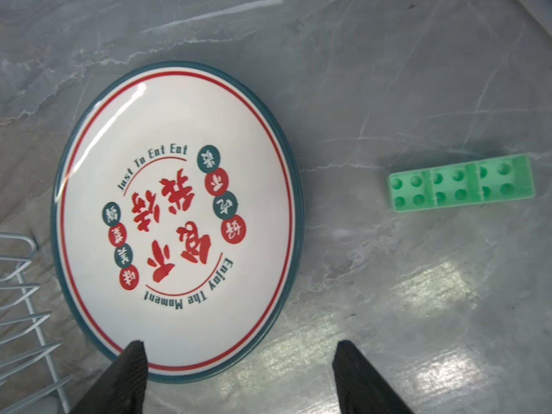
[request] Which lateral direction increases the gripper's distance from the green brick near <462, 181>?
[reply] left
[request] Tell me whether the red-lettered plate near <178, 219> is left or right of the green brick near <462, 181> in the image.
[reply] left
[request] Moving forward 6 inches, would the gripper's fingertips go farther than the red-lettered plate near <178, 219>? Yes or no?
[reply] yes
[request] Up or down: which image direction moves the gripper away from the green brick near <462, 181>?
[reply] down
